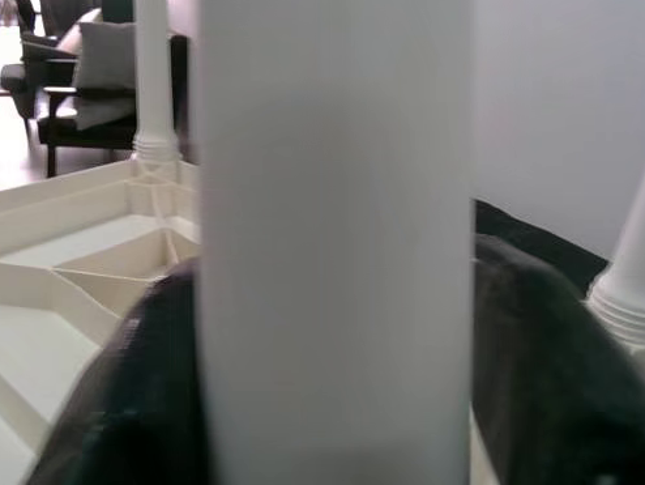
<question>Give the depth of the spot at <229, 361> relative to the camera. Give it in cm. Format: JSON</question>
<answer>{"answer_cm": 6.1}</answer>
<question>Can you tell how far the spot at <217, 370> is from the camera (cm)? Format: JSON</question>
<answer>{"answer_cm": 6.2}</answer>
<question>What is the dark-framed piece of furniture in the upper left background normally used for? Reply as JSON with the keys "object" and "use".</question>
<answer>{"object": "chair", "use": "sitting on"}</answer>
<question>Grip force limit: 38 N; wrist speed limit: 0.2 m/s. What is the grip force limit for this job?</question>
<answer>38 N</answer>
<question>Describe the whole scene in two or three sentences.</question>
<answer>A thick white post fills the middle of the view, with dark, blurry gripper fingers on either side of it. Behind it is an off-white ribbed plastic surface with more white posts standing on it. A dark-framed chair with a grey cushion is in the background at the upper left.</answer>
<question>Estimate the camera's range to the spot at <239, 430>. Give it in cm. Format: JSON</question>
<answer>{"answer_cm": 6.1}</answer>
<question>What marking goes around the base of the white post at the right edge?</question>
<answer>Raised horizontal rings</answer>
<question>How far away from the viewer does the leg at pixel <330, 211> sit (cm)? Format: JSON</question>
<answer>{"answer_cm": 5.6}</answer>
